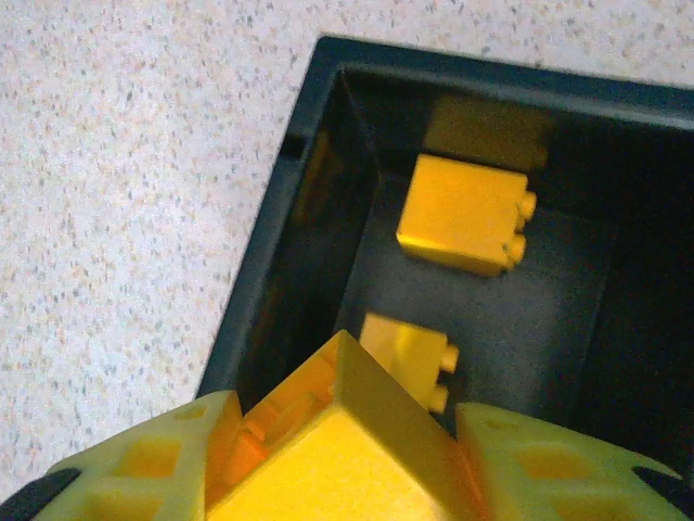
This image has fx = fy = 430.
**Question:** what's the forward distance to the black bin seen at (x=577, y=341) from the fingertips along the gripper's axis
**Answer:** 0.064 meters

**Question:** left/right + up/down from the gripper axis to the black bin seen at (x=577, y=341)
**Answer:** 0.086 meters right, 0.025 meters down

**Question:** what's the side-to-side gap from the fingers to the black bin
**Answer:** 0.086 meters right

